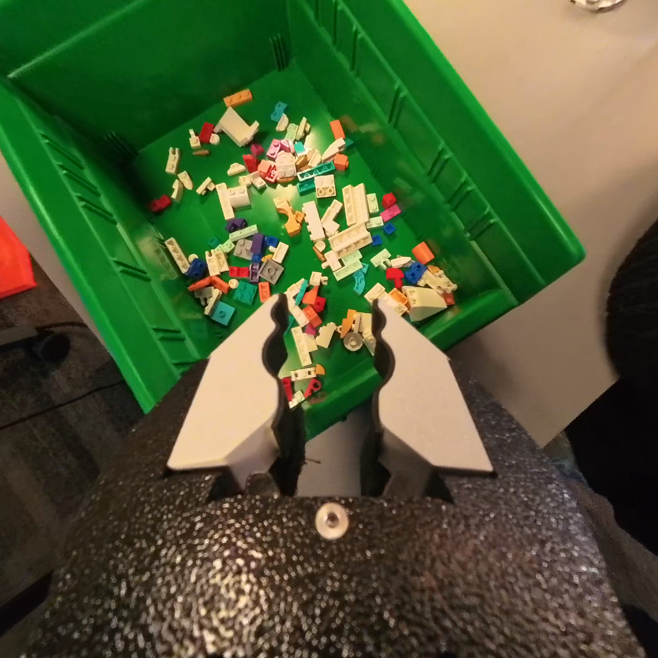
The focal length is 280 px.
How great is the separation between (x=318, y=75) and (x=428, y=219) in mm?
153

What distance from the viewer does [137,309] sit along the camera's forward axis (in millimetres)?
156

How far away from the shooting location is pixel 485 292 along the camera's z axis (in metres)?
0.19

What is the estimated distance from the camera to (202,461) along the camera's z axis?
0.06 metres

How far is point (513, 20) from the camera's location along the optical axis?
0.25m

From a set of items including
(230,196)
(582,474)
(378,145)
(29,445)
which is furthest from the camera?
(29,445)

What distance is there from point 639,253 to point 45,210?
39.2 cm

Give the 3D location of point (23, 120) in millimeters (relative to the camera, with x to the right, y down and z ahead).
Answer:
(-177, -121, 160)

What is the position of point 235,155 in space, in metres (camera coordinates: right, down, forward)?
(-0.082, -0.152, 0.242)

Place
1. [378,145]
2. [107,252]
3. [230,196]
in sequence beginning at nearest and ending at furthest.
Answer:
1. [107,252]
2. [378,145]
3. [230,196]

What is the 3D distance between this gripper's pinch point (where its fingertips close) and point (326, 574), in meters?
0.12

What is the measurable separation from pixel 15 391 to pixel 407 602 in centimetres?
148.0

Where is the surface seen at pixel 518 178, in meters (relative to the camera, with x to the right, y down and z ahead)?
(0.092, -0.073, 0.134)

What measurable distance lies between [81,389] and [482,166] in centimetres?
130.9

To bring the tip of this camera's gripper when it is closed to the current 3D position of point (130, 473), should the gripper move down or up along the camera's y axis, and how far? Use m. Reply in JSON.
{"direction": "down", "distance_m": 0.047}

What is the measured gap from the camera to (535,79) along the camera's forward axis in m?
0.24

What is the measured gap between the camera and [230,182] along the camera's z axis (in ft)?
0.79

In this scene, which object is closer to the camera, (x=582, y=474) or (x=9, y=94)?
(x=9, y=94)

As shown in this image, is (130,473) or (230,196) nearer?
(130,473)

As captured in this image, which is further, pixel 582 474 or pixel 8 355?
pixel 8 355

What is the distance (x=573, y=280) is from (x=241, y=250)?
0.913 ft

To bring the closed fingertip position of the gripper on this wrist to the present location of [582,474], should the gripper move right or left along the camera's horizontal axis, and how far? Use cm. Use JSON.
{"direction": "right", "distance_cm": 32.1}

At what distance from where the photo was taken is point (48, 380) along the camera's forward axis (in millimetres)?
984

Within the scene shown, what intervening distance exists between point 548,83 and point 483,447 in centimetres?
34.1

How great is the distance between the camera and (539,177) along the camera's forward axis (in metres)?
0.24

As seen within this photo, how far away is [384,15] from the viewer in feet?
0.49

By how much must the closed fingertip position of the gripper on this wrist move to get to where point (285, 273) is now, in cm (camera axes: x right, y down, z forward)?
(-3.7, -3.2, 8.1)
